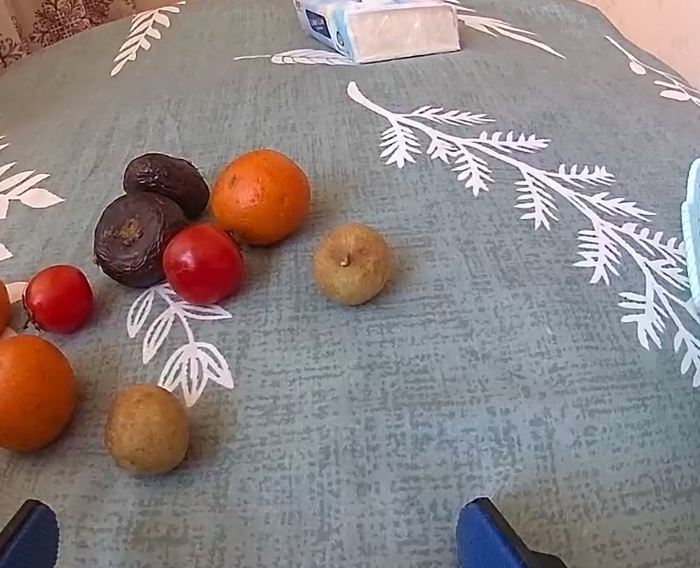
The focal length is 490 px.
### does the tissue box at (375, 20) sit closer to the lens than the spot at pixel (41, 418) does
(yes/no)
no

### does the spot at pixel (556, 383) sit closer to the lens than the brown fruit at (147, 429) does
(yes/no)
no

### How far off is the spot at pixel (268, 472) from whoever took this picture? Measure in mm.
The depth is 127 millimeters.

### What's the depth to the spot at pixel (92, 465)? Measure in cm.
Roughly 13 centimeters from the viewpoint.

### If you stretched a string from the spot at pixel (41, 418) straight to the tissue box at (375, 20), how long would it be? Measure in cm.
Around 33 centimeters.

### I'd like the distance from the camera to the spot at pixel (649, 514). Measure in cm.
About 11 centimeters.

